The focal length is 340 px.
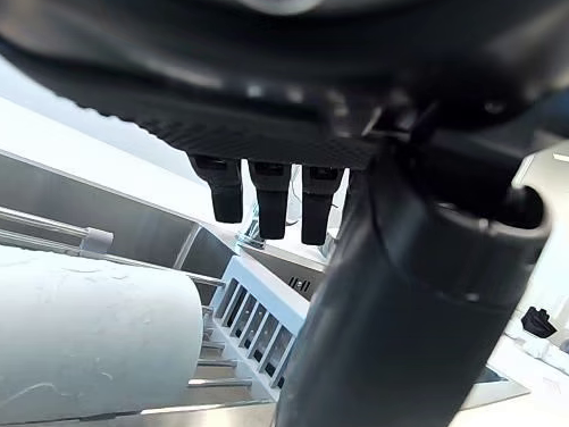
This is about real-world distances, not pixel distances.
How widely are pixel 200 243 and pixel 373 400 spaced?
18.95 inches

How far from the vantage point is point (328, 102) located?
53mm

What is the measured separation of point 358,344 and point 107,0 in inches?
2.47

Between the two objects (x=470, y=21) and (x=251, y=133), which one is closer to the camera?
(x=470, y=21)

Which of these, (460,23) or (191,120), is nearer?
(460,23)

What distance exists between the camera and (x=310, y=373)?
2.81 inches

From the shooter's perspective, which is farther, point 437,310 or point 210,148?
point 210,148

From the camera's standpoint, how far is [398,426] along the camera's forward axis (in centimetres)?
6.3

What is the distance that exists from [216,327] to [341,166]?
0.341 metres

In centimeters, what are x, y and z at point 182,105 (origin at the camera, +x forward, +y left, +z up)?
(5.9, 1.6, 1.7)

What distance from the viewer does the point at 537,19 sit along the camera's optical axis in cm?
4.0

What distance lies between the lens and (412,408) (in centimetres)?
6.1

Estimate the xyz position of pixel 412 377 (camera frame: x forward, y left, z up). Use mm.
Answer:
(59, -24, -30)

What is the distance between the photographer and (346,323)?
63 mm

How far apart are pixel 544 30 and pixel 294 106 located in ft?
0.113

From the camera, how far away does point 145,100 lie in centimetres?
6.0

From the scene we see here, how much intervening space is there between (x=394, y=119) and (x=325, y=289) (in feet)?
0.118

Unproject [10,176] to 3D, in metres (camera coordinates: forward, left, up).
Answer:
(0.414, 0.290, 0.037)

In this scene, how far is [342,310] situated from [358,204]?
0.067 ft

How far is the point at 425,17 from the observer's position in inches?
1.68

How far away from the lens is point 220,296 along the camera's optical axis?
0.407m
